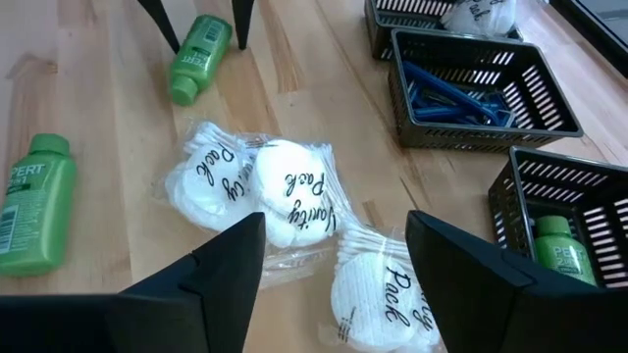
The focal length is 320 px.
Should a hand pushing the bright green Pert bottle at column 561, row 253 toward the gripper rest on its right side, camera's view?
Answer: Yes.
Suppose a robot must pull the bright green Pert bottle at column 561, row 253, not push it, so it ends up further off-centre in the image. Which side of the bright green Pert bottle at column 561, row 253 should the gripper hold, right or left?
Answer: Right.
